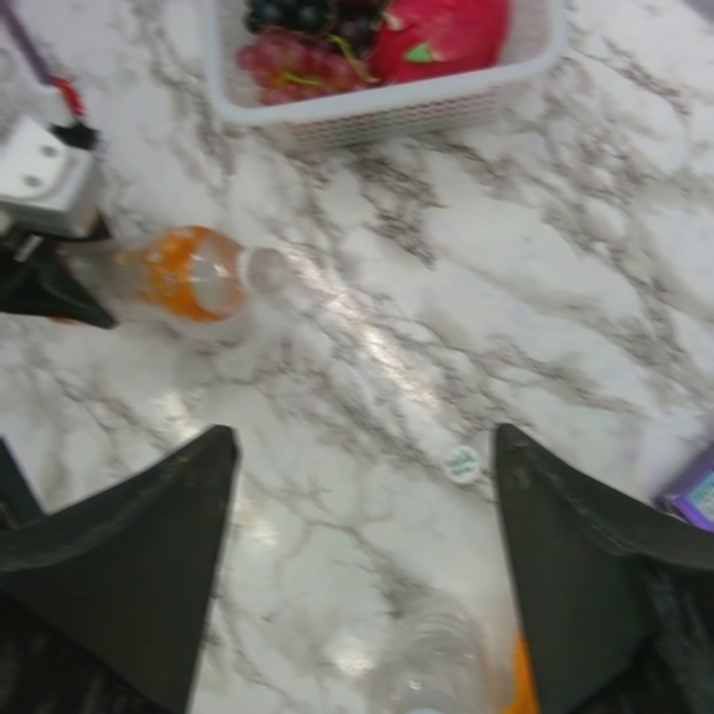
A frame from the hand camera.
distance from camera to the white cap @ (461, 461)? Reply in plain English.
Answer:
Its depth is about 43.5 cm.
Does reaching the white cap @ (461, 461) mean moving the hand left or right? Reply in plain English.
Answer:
Right, no doubt.
